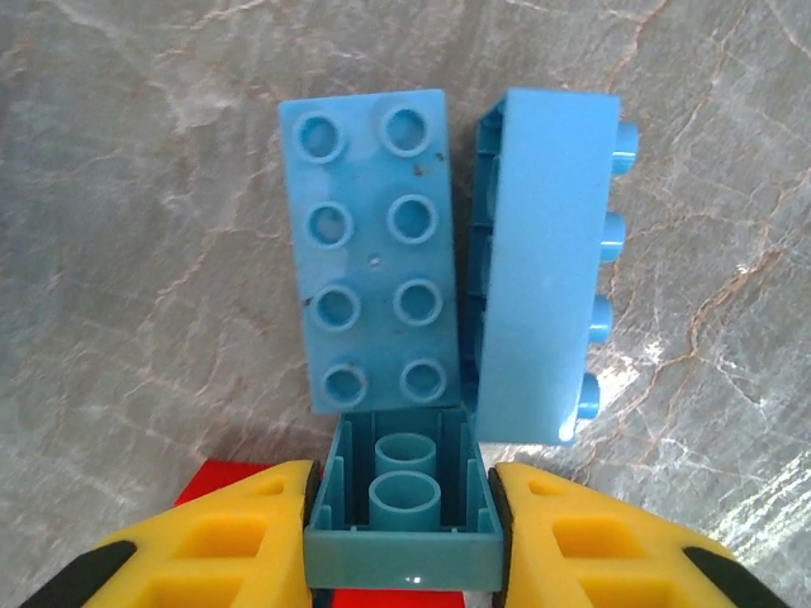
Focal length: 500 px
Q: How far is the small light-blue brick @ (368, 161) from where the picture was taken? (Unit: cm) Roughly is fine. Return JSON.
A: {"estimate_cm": 9}
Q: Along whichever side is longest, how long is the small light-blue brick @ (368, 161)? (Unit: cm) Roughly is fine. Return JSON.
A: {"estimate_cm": 6}
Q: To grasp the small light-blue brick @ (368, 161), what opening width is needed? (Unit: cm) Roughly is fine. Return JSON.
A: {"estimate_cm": 3}
